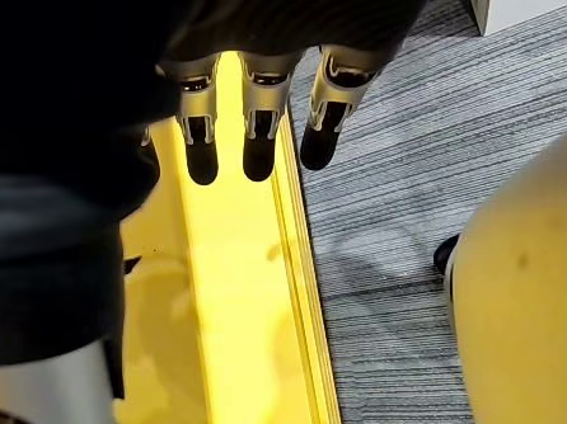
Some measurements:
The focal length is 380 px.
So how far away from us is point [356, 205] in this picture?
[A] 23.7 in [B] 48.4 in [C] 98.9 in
[A] 23.7 in
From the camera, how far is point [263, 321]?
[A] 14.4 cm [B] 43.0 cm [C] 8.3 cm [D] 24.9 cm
[B] 43.0 cm
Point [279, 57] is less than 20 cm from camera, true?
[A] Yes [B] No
[A] Yes
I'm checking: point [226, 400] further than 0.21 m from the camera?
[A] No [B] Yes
[B] Yes
